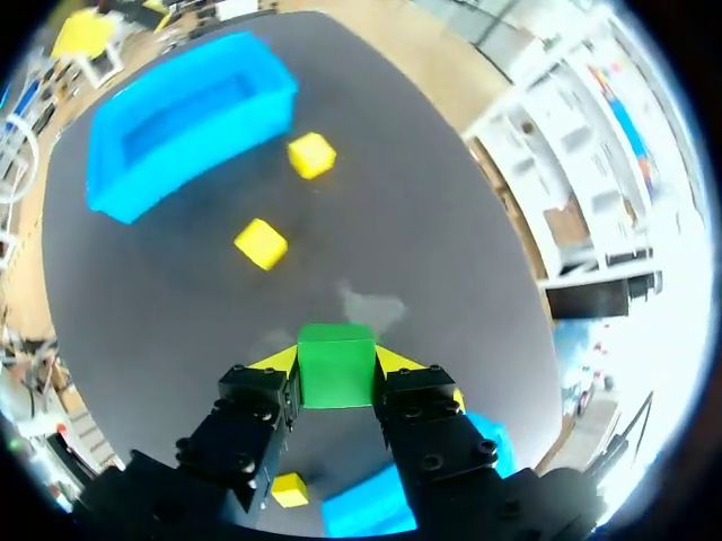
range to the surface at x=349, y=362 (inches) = 3.3
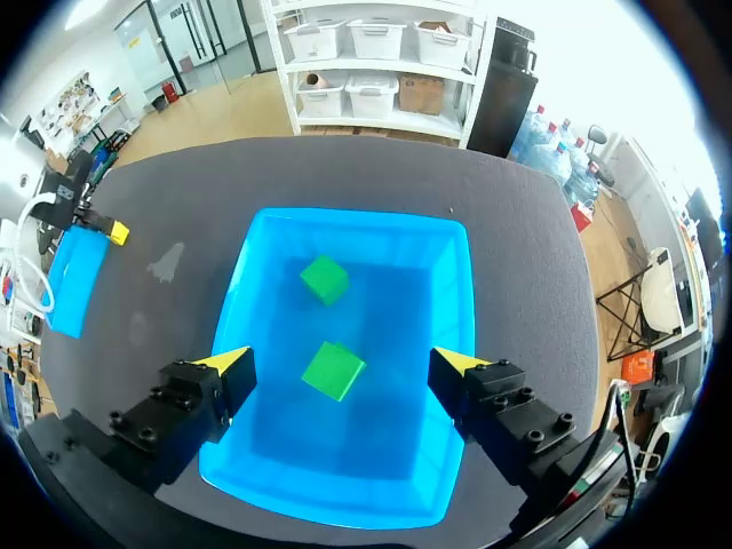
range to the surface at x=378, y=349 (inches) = 7.8
